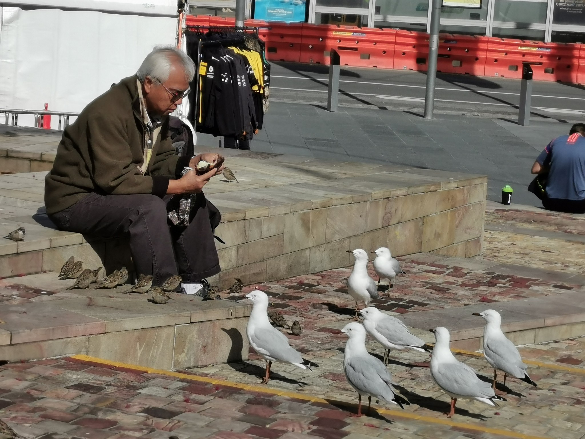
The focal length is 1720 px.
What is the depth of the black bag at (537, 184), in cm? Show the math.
Edges: (540, 173), (540, 199)
Physical size ≈ 38.6 cm
Apparent size = 199 - 173 = 26 px
Distance = focal length × physical size / apparent size = 1720 × 38.6 / 26 = 2553.5 cm
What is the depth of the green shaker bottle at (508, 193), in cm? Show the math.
Edges: (507, 184), (507, 204)
Physical size ≈ 30.3 cm
Apparent size = 204 - 184 = 20 px
Distance = focal length × physical size / apparent size = 1720 × 30.3 / 20 = 2605.8 cm
